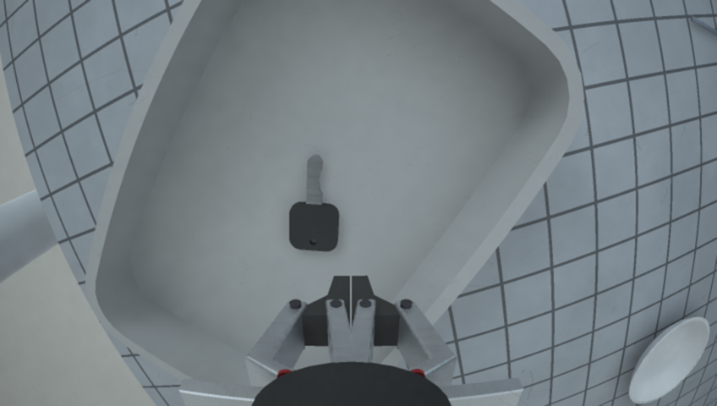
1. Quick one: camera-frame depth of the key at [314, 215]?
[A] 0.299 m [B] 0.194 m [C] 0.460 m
B
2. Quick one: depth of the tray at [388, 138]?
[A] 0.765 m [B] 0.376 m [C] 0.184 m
C
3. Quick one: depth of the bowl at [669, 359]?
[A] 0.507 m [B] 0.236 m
B
